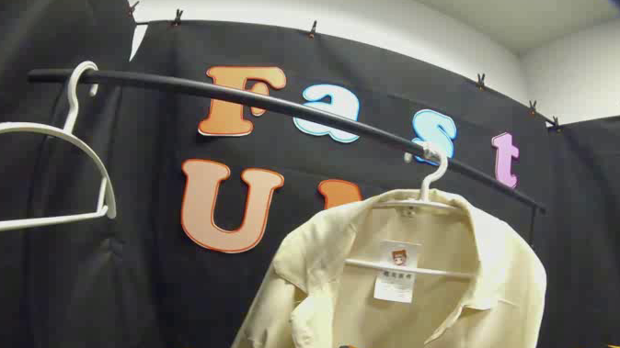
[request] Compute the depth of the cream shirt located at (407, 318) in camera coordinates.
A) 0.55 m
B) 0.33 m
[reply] B
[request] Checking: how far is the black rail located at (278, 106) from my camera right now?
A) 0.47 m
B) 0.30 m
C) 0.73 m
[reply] B
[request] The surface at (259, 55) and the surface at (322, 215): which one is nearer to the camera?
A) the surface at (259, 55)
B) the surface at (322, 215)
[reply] B
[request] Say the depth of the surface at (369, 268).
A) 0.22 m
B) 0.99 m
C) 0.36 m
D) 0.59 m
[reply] C
